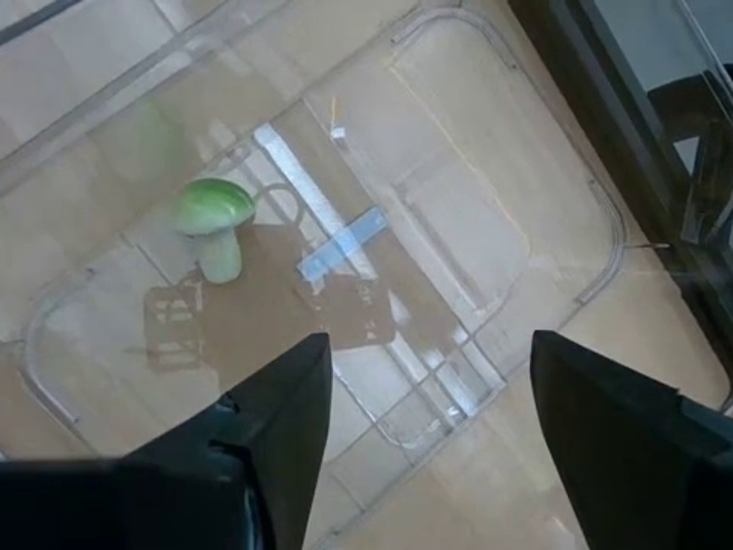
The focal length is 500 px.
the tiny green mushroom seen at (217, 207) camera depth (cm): 16.3
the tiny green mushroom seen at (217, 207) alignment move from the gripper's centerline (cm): 6.3 left, then 2.0 up
